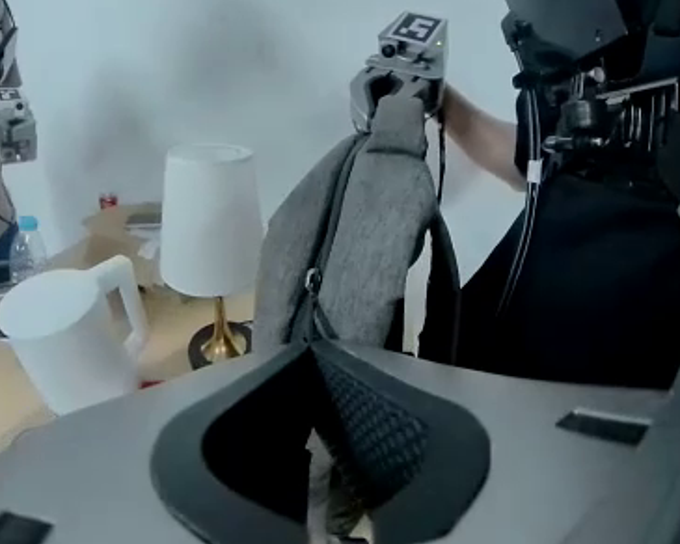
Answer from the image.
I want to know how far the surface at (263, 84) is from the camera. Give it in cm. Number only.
53.3

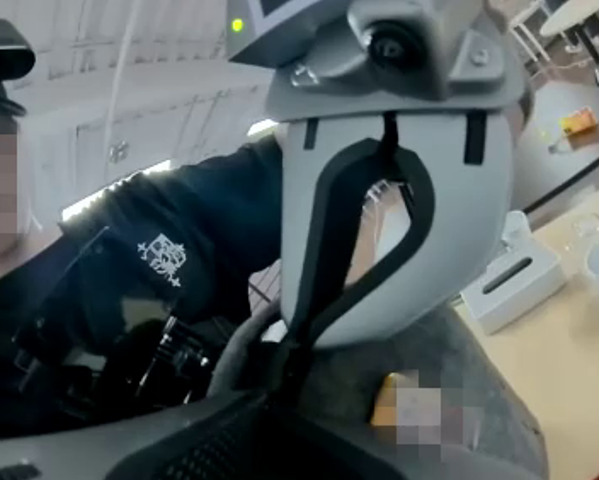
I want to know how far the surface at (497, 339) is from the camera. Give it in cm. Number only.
44.4

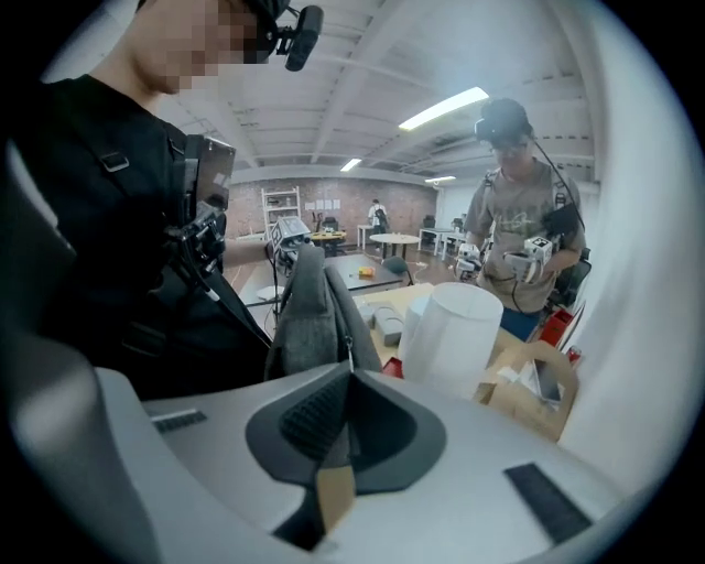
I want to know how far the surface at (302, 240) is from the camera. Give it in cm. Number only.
43.6

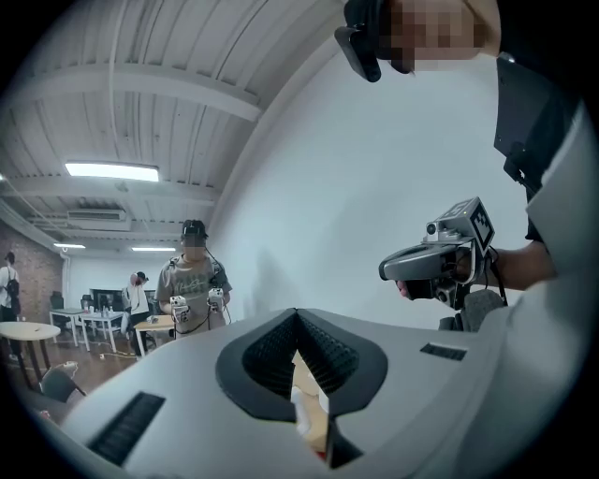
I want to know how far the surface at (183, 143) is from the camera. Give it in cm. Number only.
145.6

